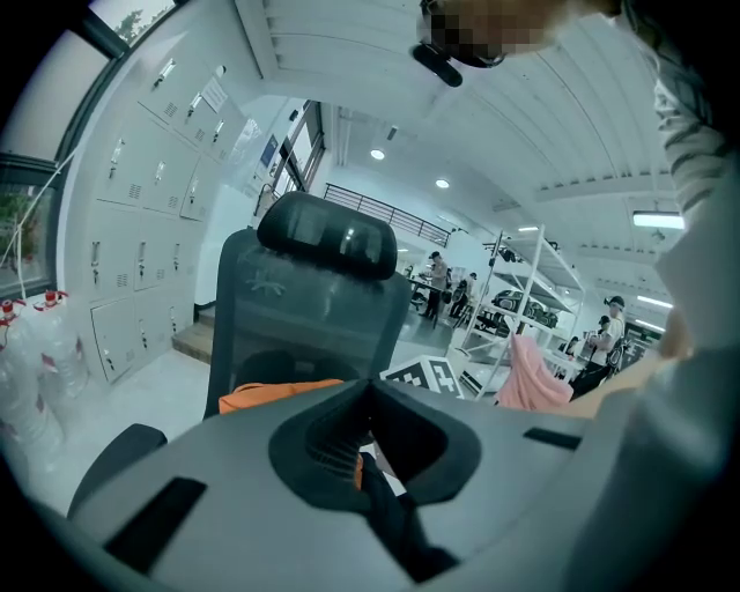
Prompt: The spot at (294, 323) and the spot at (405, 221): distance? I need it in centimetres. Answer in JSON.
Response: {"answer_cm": 511}

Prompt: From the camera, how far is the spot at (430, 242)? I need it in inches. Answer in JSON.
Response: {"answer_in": 194}

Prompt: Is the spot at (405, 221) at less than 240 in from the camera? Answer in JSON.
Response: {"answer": true}

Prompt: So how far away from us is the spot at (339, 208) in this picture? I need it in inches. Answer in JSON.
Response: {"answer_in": 17}

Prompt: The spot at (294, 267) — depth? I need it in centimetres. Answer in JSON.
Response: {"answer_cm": 41}

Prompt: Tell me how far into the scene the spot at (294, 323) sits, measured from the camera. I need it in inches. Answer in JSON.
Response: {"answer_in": 16}

